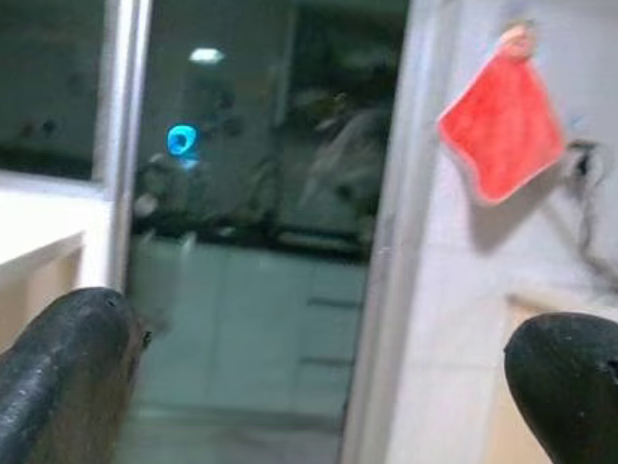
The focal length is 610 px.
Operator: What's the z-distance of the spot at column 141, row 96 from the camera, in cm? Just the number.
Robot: 119.5
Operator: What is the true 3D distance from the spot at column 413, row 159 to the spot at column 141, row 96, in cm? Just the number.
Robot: 54.5
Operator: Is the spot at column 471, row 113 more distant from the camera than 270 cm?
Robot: no
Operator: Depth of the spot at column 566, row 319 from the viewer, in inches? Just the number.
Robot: 3.6
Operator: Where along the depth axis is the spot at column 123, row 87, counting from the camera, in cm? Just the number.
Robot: 113.6
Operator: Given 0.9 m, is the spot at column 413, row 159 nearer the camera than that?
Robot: no
